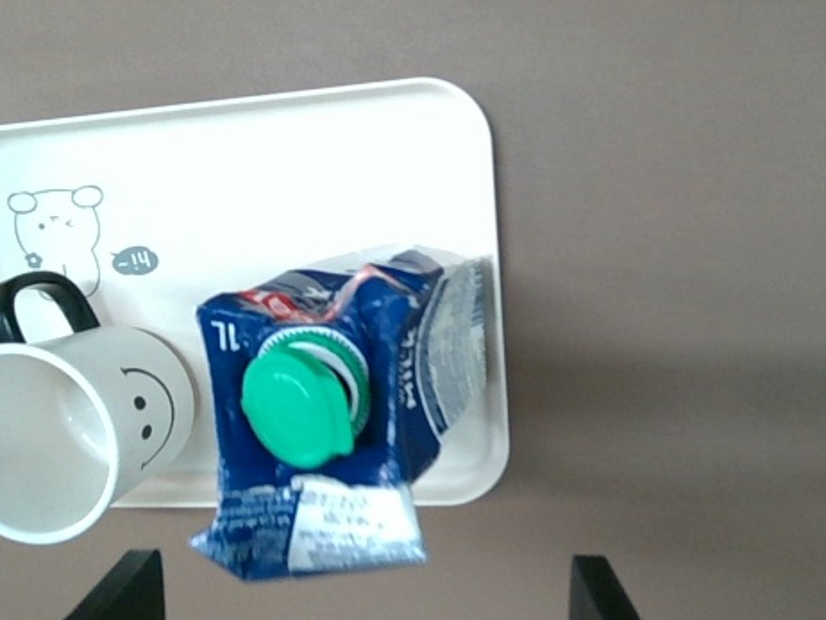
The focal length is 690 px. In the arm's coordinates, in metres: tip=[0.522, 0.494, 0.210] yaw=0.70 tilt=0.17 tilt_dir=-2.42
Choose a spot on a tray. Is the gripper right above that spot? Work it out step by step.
Tray: at (167, 206)
Going straight down, the gripper lands at: (385, 548)
Offset right in the picture ≈ -0.162 m
Offset up in the picture ≈ 0.098 m
Picture right, in the arm's axes = (cos(yaw), sin(yaw)) = (cos(0.70), sin(0.70)) = (0.765, 0.644)
Picture up, in the arm's axes = (-sin(yaw), cos(yaw)) = (-0.644, 0.765)
Move = offset right · picture right + offset up · picture up = -0.162 · (0.765, 0.644) + 0.098 · (-0.644, 0.765) = (-0.187, -0.029) m
New position = tip + move = (0.522, 0.494) + (-0.187, -0.029) = (0.335, 0.465) m
Length of the move = √((-0.187)² + (-0.029)²) = 0.189 m
Lined up (within 0.02 m)? 0.189 ≥ 0.02, so no
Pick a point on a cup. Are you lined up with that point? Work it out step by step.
Cup: at (50, 426)
Going straight down, the gripper lands at: (385, 548)
Offset right in the picture ≈ -0.227 m
Offset up in the picture ≈ -0.023 m (as if seen from straight overhead; perspective puts the point's pixel above the landing spot)
Picture right, in the arm's axes = (cos(yaw), sin(yaw)) = (cos(0.70), sin(0.70)) = (0.765, 0.644)
Picture up, in the arm's axes = (-sin(yaw), cos(yaw)) = (-0.644, 0.765)
Move = offset right · picture right + offset up · picture up = -0.227 · (0.765, 0.644) + (-0.023) · (-0.644, 0.765) = (-0.159, -0.164) m
New position = tip + move = (0.522, 0.494) + (-0.159, -0.164) = (0.363, 0.330) m
Length of the move = √((-0.159)² + (-0.164)²) = 0.228 m
Lined up (within 0.02 m)? 0.228 ≥ 0.02, so no
